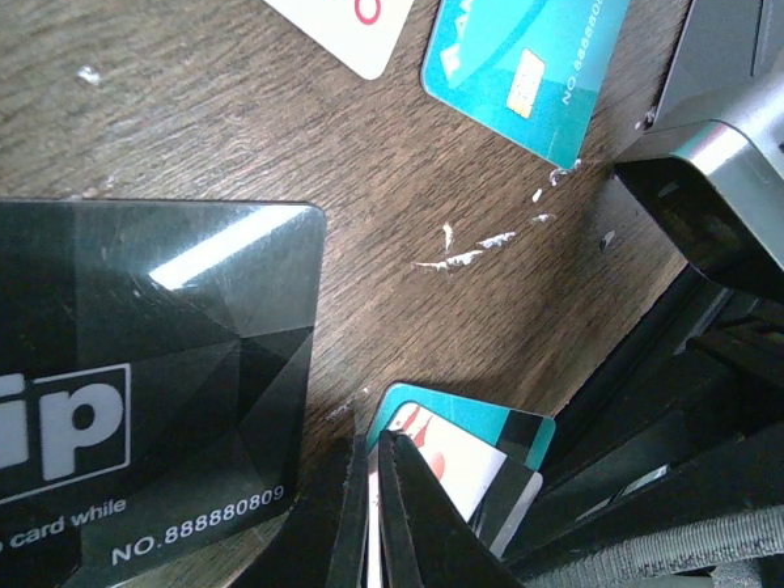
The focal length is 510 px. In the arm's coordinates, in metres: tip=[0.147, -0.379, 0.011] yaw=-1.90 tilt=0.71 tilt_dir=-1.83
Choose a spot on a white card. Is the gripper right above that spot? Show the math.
White card: pixel (348, 4)
Where the gripper would land: (363, 457)
Gap right in the picture: about -0.002 m
Gap up in the picture: about 0.076 m
Picture right, in the arm's axes = (cos(yaw), sin(yaw)) = (cos(-1.90), sin(-1.90)) = (-0.323, -0.946)
Picture up, in the arm's axes = (-sin(yaw), cos(yaw)) = (0.946, -0.323)
Move = gap right * picture right + gap up * picture up = -0.002 * (-0.323, -0.946) + 0.076 * (0.946, -0.323) = (0.073, -0.023) m
Goal = tip + move = (0.147, -0.379) + (0.073, -0.023) = (0.220, -0.402) m
Distance to move = sqrt(0.073^2 + (-0.023)^2) = 0.077 m
Lined up (within 0.02 m)? 0.077 >= 0.02, so no
